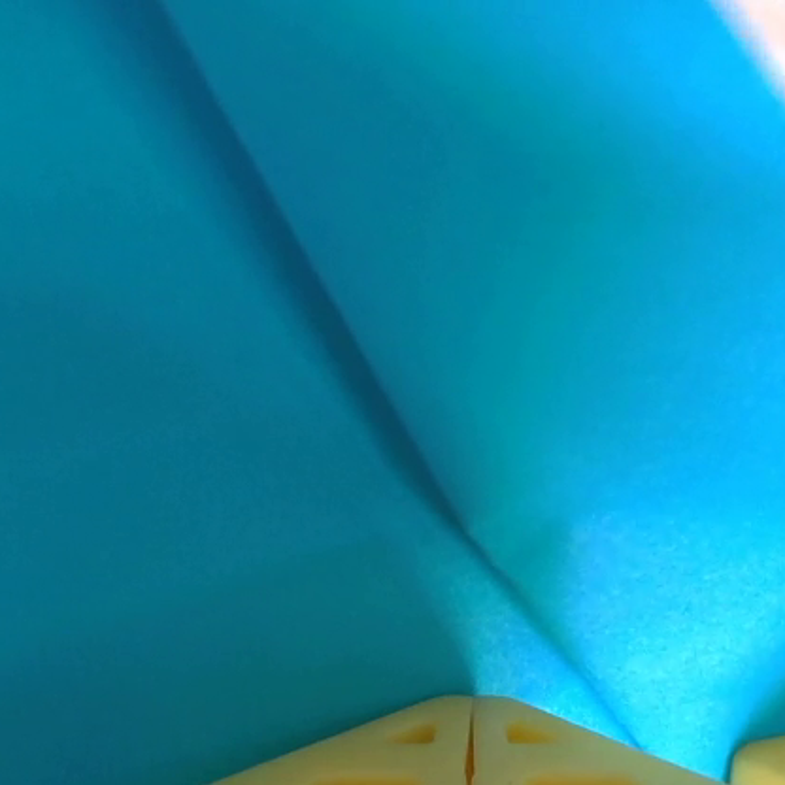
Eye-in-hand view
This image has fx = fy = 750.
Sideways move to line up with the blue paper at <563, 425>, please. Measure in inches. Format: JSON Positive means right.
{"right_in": 0.4}
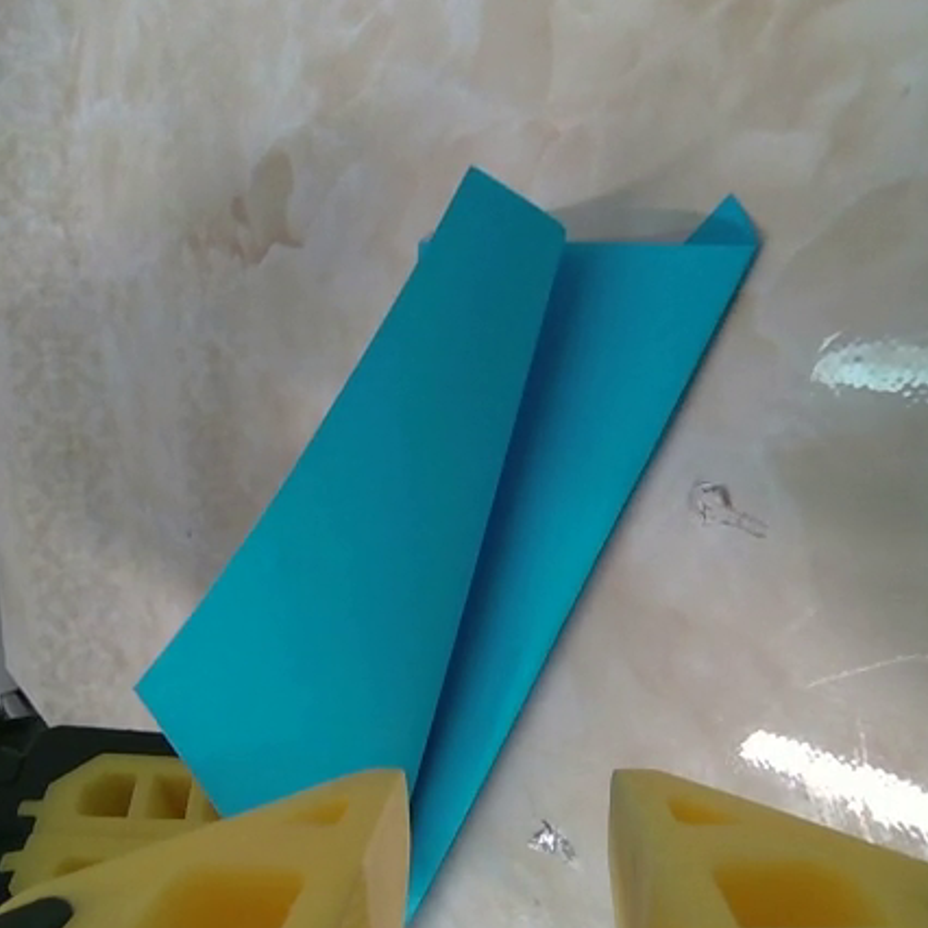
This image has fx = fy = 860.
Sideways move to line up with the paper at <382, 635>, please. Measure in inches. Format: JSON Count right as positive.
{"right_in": -0.9}
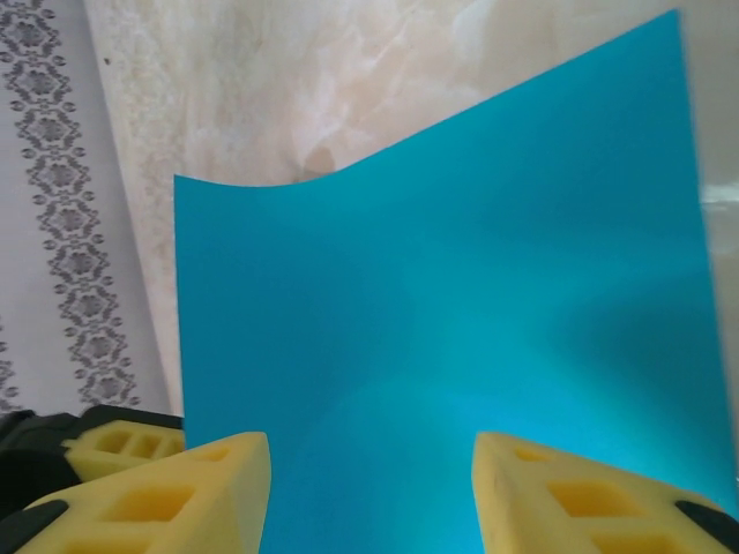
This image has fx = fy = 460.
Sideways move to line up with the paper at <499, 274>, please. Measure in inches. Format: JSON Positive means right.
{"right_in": 1.3}
